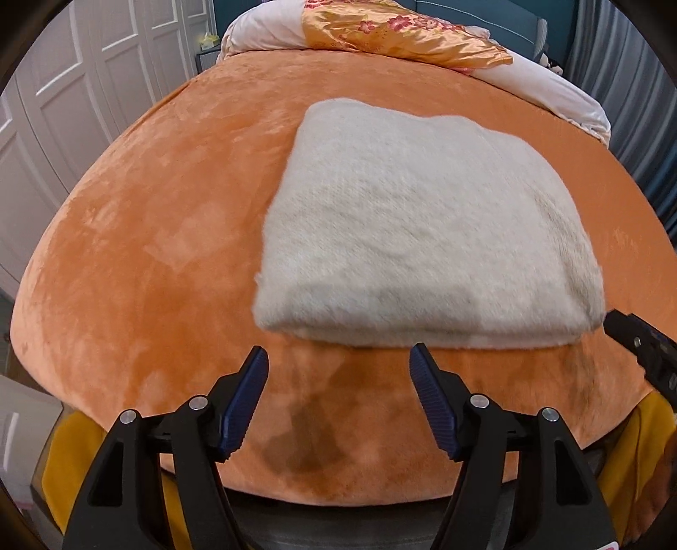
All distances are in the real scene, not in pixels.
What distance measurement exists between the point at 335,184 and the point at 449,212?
62 millimetres

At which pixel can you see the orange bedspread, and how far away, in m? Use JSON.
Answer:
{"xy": [140, 236], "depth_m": 0.193}

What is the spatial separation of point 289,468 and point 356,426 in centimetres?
4.7

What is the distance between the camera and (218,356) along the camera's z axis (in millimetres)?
149

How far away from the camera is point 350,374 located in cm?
15.0

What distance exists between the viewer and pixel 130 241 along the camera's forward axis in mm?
190

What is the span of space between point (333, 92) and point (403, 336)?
44.4 centimetres

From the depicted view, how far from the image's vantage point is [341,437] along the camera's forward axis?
132 mm

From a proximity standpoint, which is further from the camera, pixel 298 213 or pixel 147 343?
pixel 147 343

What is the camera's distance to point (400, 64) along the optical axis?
56.8 centimetres

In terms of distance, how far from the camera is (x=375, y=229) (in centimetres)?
12.2

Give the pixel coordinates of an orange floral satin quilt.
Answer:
(405, 38)

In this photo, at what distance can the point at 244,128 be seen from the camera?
0.976 ft

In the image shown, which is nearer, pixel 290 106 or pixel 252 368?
pixel 252 368

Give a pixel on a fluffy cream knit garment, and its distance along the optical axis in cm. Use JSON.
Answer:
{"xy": [423, 228], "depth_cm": 12.4}

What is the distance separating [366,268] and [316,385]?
7.6cm

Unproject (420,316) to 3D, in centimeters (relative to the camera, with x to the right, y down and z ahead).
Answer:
(4.0, 1.6, 12.3)

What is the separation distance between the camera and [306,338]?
0.154 meters

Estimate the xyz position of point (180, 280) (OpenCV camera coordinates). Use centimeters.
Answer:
(-12.1, -0.3, 17.3)

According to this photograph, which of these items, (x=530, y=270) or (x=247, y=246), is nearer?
(x=530, y=270)
